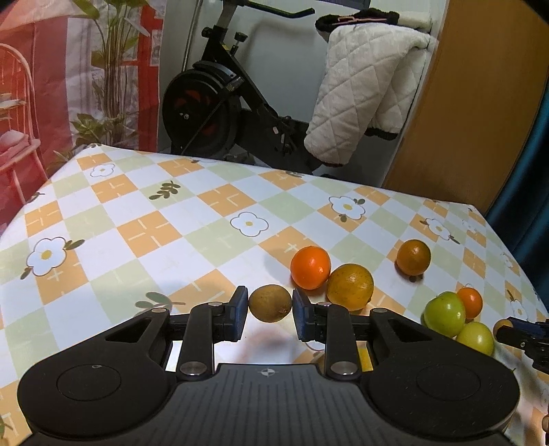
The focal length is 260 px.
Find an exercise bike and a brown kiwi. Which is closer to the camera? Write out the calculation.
Exercise bike: pixel (205, 116), depth ≈ 105.9 cm
Brown kiwi: pixel (269, 302), depth ≈ 14.1 cm
Depths: 14.1 < 105.9
Answer: brown kiwi
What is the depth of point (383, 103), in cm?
64.4
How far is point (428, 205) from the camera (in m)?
0.435
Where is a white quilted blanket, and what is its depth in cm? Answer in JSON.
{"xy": [374, 62], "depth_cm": 55.0}
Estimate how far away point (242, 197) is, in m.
0.333
